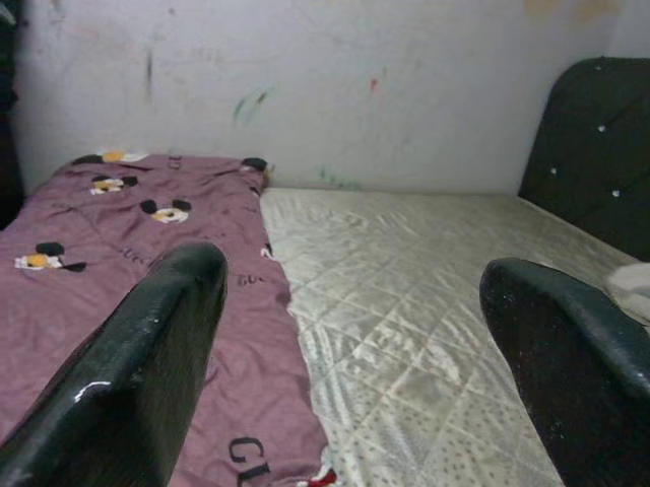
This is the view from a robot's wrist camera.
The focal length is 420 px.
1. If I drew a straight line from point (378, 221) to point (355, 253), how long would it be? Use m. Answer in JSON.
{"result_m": 0.255}
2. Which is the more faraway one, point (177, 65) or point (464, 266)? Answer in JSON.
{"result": "point (177, 65)"}
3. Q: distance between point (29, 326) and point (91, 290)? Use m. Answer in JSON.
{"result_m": 0.121}
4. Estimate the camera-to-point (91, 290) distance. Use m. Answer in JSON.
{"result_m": 0.784}
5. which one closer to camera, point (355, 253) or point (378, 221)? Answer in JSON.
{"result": "point (355, 253)"}
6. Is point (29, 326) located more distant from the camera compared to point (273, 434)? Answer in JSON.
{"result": true}
